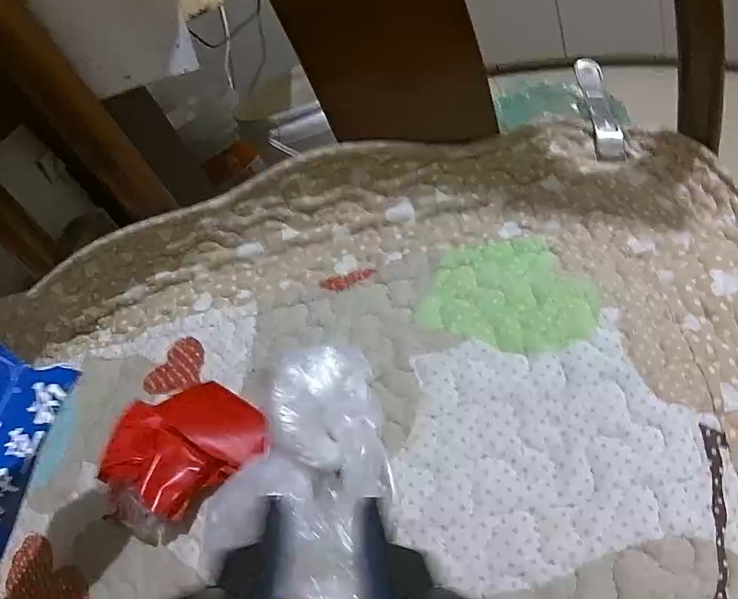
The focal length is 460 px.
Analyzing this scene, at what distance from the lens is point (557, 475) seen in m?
0.15

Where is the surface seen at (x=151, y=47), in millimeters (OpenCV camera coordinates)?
(-131, -172, 247)

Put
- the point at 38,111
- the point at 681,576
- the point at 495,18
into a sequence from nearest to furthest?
the point at 681,576
the point at 38,111
the point at 495,18

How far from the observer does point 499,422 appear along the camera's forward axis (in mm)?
171

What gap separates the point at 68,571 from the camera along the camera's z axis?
17.2cm

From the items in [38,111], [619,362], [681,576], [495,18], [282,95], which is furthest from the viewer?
[495,18]

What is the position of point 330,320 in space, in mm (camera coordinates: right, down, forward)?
(-20, 11, 241)

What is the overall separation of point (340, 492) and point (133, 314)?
0.23 metres

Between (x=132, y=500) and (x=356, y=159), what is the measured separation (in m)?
0.22

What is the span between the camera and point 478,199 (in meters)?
0.27

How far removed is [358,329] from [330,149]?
111 mm

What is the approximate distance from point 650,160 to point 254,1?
126.0cm

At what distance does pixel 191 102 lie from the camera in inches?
48.57

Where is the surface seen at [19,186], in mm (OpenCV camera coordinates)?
(-893, -353, 946)

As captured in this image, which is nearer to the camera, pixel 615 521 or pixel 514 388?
pixel 615 521

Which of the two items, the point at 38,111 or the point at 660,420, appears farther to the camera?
the point at 38,111

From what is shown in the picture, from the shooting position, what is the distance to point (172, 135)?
12.66 inches

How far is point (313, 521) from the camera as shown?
5.85 inches

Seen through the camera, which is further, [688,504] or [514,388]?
[514,388]

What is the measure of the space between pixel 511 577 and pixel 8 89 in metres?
0.38

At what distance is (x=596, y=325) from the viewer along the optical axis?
0.615 ft

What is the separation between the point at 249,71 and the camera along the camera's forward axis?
4.306ft

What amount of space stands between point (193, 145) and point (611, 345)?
119.7cm
